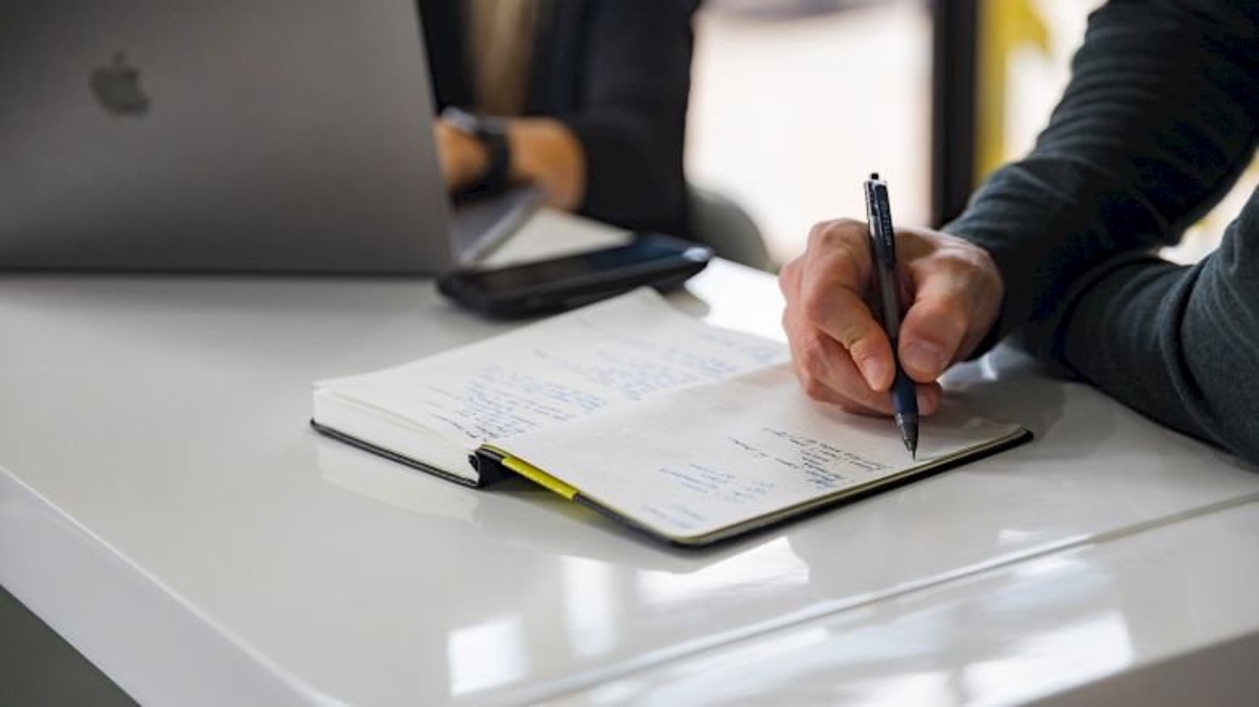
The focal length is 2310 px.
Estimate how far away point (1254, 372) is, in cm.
97.7
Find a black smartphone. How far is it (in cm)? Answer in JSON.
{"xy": [577, 276], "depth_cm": 131.5}
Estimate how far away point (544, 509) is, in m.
0.975
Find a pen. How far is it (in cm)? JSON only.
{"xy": [891, 305], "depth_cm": 104.9}
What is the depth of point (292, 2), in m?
1.318
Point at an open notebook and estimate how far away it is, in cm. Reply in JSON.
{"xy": [641, 420], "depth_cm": 103.6}
